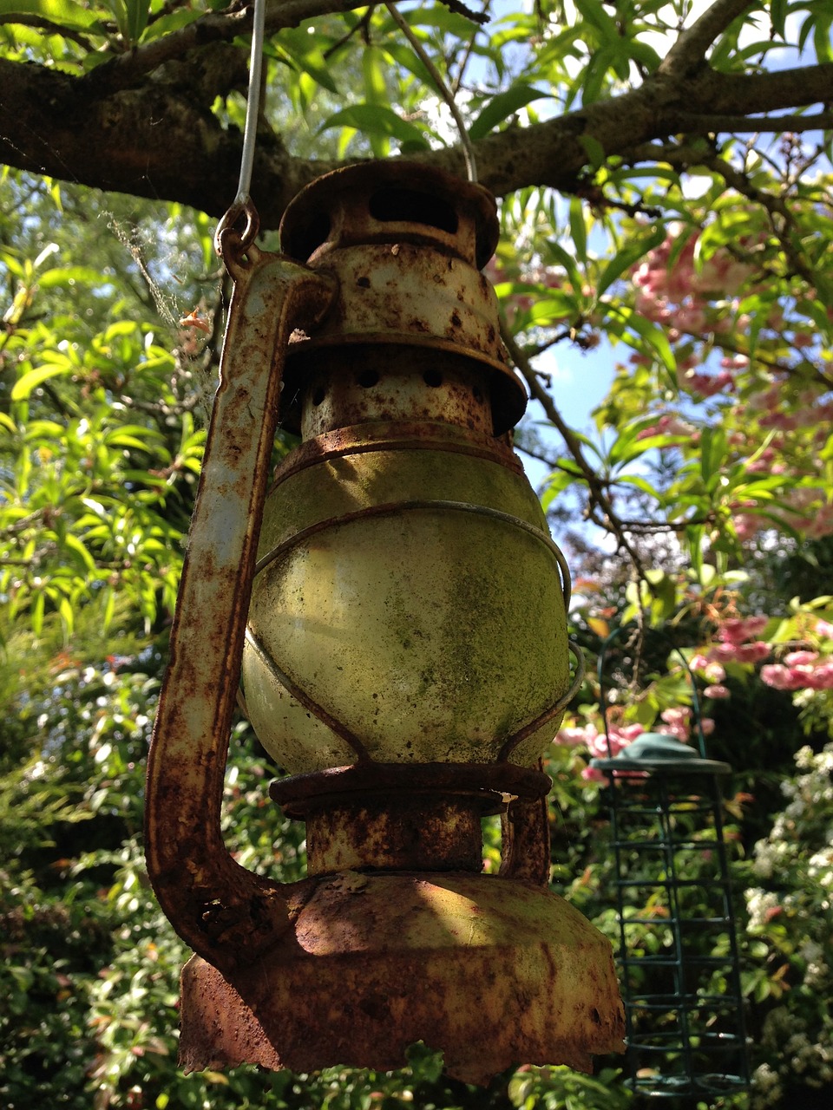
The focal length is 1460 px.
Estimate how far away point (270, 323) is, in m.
0.41
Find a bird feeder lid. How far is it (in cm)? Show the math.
Location: (661, 757)
Edge pixels: (591, 760), (728, 764)
Size in pixels = √((728 - 591)² + (764 - 760)²) = 137 px
Real size ≈ 11.6 cm
Distance from the camera = focal length × real size / size in pixels = 1460 × 11.6 / 137 = 123.6 cm
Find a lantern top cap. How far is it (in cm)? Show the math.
Location: (391, 212)
Edge pixels: (285, 212), (495, 212)
Size in pixels = 495 - 285 = 210 px
Real size ≈ 7.0 cm
Distance from the camera = focal length × real size / size in pixels = 1460 × 7.0 / 210 = 48.7 cm
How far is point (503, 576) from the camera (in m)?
0.42
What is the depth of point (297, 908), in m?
0.38
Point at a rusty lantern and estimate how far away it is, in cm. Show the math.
Location: (373, 662)
Edge pixels: (360, 169), (387, 1068)
Size in pixels = √((387 - 360)² + (1068 - 169)²) = 899 px
Real size ≈ 25.1 cm
Distance from the camera = focal length × real size / size in pixels = 1460 × 25.1 / 899 = 40.8 cm
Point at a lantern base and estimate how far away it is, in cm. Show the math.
Location: (413, 982)
Edge pixels: (183, 998), (613, 968)
Size in pixels = √((613 - 183)² + (998 - 968)²) = 431 px
Real size ≈ 10.9 cm
Distance from the camera = focal length × real size / size in pixels = 1460 × 10.9 / 431 = 36.9 cm
